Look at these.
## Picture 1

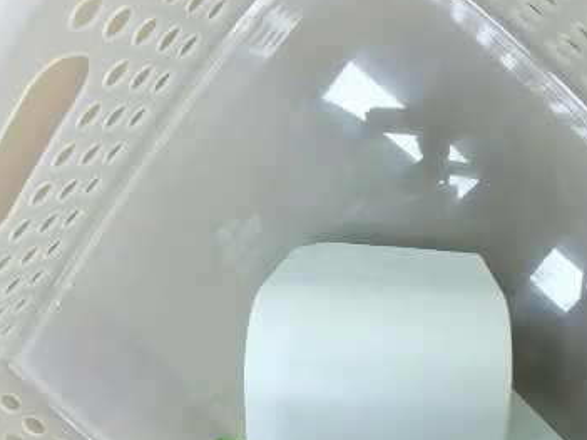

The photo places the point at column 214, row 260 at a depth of 0.18 m.
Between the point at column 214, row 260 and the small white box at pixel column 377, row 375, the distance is 0.10 m.
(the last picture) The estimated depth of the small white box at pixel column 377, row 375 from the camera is 0.09 m.
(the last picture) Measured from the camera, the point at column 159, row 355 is 0.19 m away.
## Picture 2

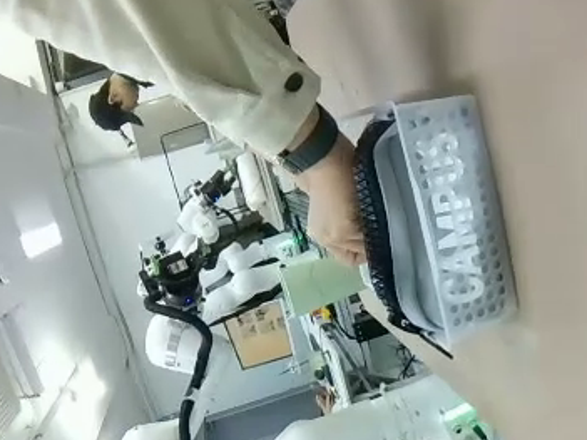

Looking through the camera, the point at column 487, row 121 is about 0.46 m away.
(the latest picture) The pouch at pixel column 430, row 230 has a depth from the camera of 0.46 m.
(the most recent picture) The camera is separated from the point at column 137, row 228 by 5.44 m.
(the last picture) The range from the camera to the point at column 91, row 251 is 5.33 m.
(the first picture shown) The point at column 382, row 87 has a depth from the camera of 0.17 m.
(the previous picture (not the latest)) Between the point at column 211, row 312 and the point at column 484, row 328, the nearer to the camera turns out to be the point at column 484, row 328.
